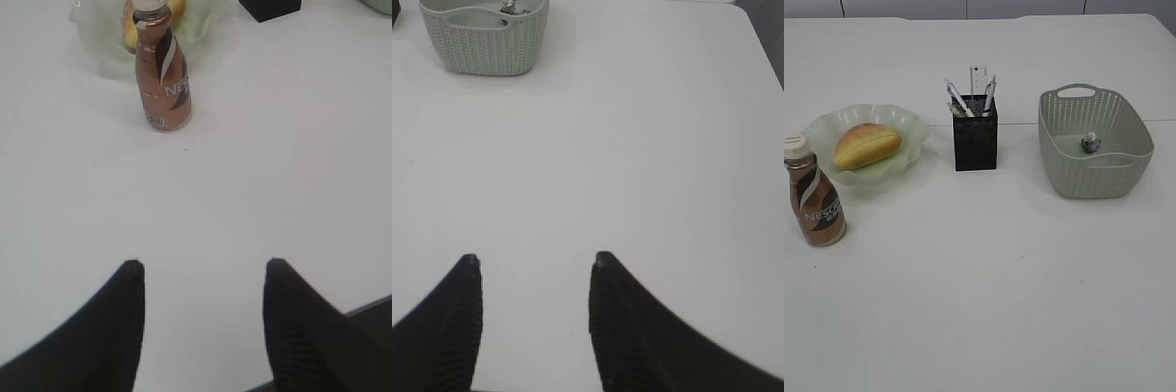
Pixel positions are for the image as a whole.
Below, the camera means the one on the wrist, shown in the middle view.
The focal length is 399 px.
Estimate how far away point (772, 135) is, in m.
0.469
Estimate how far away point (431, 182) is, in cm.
42.1
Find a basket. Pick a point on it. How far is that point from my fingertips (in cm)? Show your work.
Where the fingertips would meet: pixel (534, 264), depth: about 12.1 cm
Basket: pixel (485, 47), depth: about 48.2 cm
Forward = object depth - fingertip depth = 48.2 - 12.1 = 36.1 cm
Right of the fingertips: about -6.2 cm
Down from the fingertips: about -18.5 cm
Total distance = sqrt(forward^2 + right^2 + down^2) = sqrt(36.1^2 + (-6.2)^2 + (-18.5)^2) = 41.0 cm
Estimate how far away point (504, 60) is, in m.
0.499
